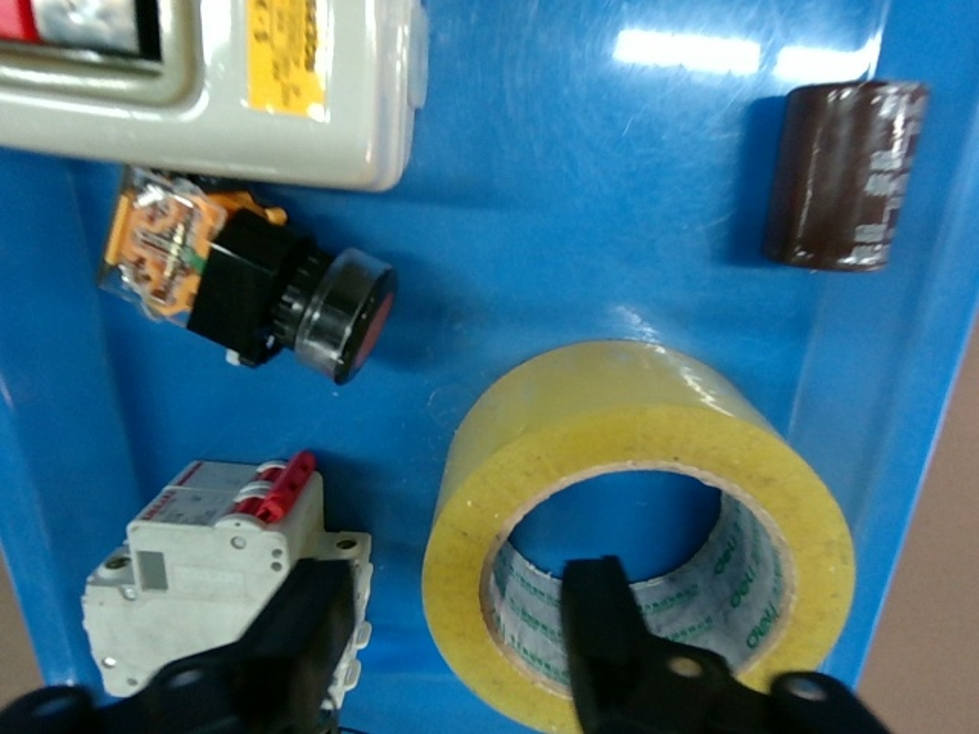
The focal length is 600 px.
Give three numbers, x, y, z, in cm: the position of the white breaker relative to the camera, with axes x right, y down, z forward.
(-8.0, 5.6, 16.8)
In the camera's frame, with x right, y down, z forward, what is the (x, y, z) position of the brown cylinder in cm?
(8.3, -4.6, 13.8)
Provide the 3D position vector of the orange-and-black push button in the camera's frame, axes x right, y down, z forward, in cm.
(-6.1, -2.2, 14.6)
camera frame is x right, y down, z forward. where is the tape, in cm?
(3.5, 1.7, 13.9)
